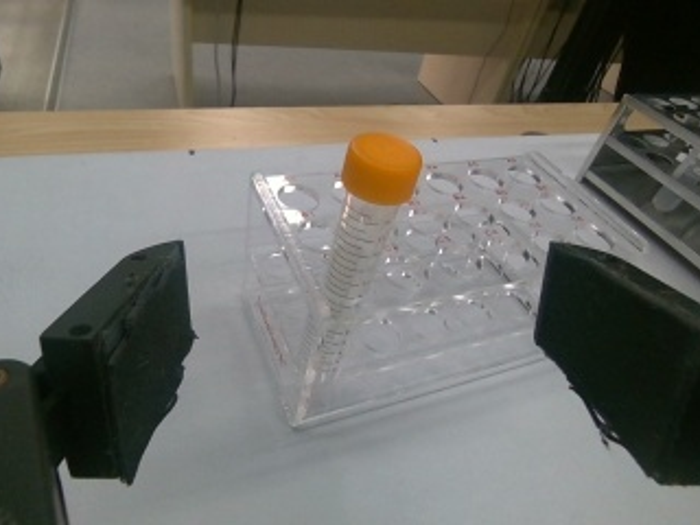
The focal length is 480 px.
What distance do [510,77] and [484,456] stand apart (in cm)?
179.0

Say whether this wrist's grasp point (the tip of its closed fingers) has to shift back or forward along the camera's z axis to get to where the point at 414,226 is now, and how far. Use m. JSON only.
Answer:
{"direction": "forward", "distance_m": 0.082}

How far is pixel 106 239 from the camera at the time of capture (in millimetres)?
250

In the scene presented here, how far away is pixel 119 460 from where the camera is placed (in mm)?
66

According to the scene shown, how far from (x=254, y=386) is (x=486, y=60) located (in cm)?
178.4

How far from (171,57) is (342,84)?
30.81 inches

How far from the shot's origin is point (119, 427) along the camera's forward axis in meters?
0.064

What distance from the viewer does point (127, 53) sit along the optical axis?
204.9 centimetres

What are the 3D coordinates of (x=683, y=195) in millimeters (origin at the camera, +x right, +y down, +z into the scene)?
(218, -44, 326)

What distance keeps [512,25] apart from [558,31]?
0.587ft

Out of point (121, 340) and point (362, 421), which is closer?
point (121, 340)

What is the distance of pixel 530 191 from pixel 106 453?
0.214m

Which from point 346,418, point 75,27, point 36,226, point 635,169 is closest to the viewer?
point 346,418

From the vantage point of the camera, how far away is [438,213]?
0.671 ft

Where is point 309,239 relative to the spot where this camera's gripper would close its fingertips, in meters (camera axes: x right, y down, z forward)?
(-0.017, -0.010, 0.064)

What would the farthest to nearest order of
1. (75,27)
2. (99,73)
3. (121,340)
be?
(75,27), (99,73), (121,340)

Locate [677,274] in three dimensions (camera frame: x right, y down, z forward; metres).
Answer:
(0.216, 0.008, 0.329)

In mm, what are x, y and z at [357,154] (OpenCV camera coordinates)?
(2, -29, 126)

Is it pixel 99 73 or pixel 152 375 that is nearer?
pixel 152 375

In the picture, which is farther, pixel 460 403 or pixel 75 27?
pixel 75 27

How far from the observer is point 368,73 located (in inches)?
91.90

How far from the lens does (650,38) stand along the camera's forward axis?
129.9cm

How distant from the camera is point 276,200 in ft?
0.615

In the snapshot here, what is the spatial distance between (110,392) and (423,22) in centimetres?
169.1

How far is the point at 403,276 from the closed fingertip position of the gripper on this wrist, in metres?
0.062

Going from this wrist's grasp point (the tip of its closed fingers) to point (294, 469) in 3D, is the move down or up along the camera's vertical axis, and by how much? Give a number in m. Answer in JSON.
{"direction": "down", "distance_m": 0.078}

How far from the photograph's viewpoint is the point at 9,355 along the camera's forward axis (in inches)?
7.60
